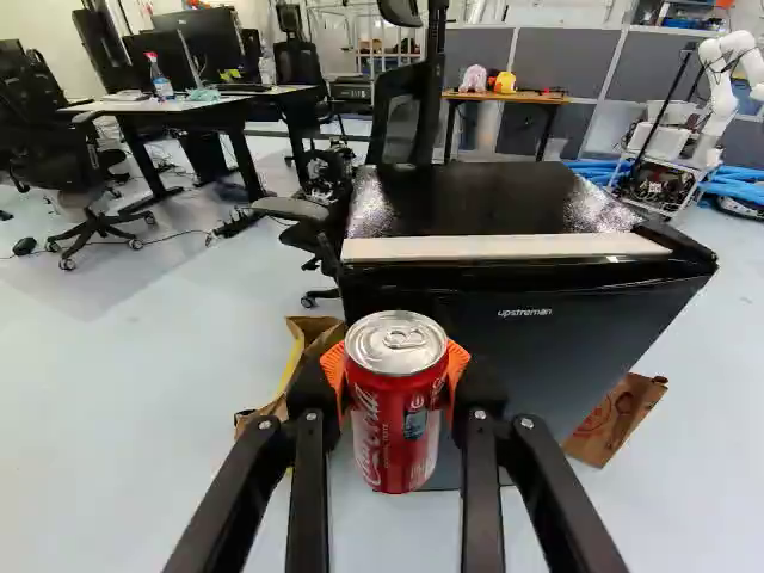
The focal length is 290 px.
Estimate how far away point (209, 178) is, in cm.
296.5
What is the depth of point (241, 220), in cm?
211.9
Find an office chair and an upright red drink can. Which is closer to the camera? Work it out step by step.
Office chair: at (407, 114), depth ~ 75.9 cm
Upright red drink can: at (395, 418), depth ~ 15.1 cm
Compare the depths: 15.1 < 75.9
Closer to the camera: upright red drink can
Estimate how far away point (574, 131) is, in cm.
279.0
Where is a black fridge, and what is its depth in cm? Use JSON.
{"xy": [531, 346], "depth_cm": 41.8}
